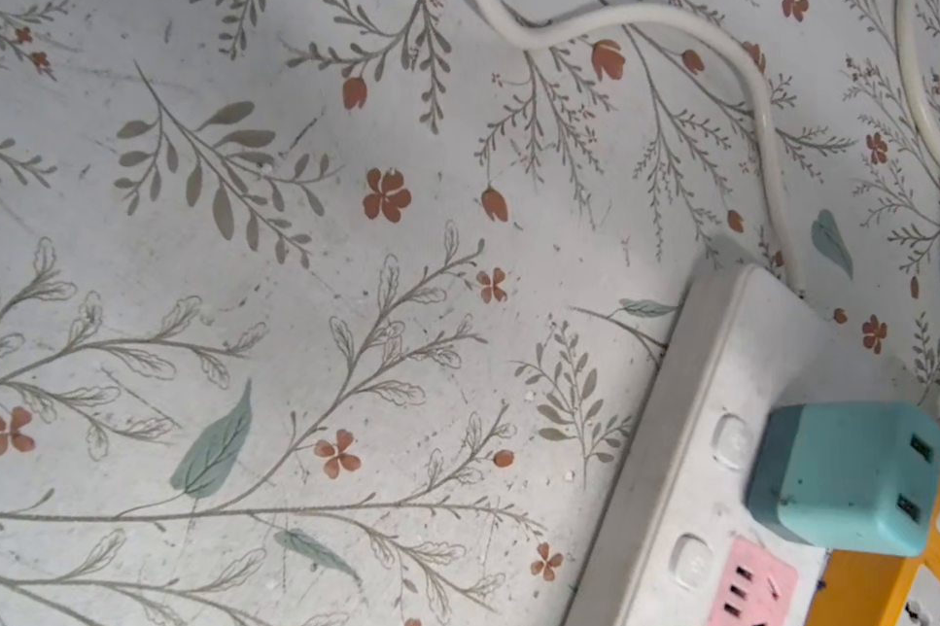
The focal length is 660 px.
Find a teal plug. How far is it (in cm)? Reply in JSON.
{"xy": [849, 462], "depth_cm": 19.8}
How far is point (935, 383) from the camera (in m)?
0.318
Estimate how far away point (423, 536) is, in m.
0.215
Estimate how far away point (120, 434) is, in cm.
18.1
